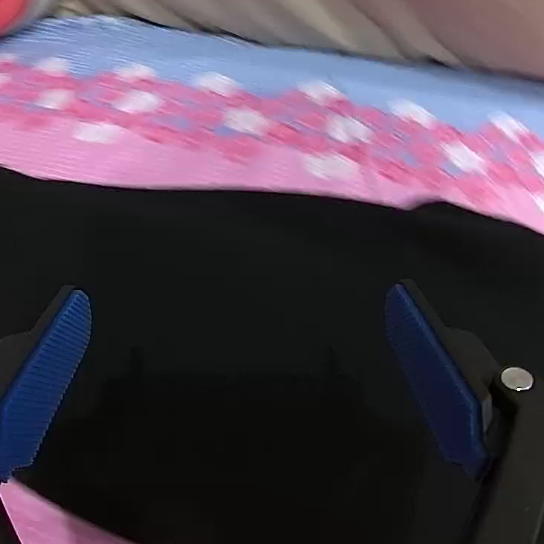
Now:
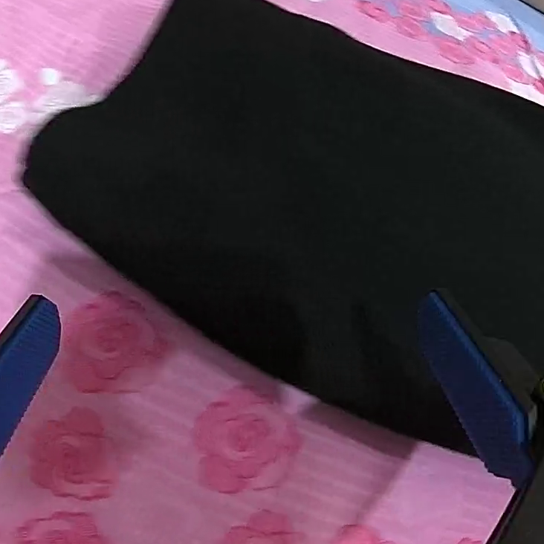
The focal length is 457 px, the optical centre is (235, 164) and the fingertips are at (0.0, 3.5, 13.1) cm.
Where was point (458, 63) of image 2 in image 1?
[241, 162]
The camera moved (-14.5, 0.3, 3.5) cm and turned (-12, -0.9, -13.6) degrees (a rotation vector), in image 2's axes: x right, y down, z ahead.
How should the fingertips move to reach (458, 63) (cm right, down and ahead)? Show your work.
Match in image 1: (241, 162)
Lens distortion: too large to triangulate
Estimated depth ≈ 30.2 cm
Right of the camera ≈ 16.4 cm
Down from the camera ≈ -7.4 cm
Offset = (right, down, depth) - fingertips = (16.4, -7.4, 30.2) - (0.0, 3.5, 13.1) = (16.4, -10.9, 17.1) cm
Would closing now pinch that exact spot? no
